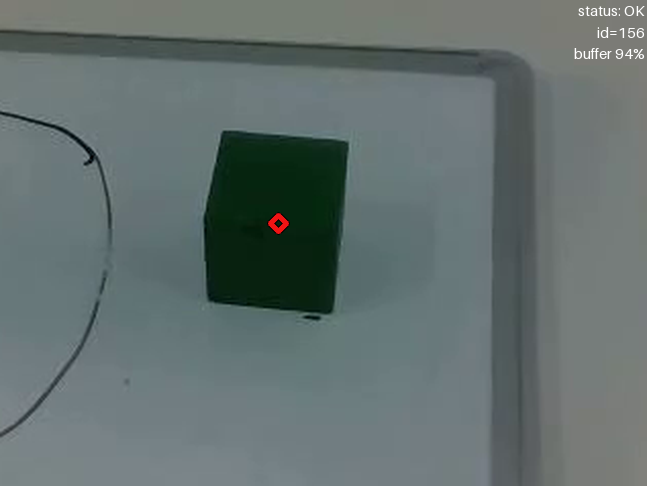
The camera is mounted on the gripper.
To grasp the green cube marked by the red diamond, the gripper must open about 50 mm.
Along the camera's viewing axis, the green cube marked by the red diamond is 451 mm out.
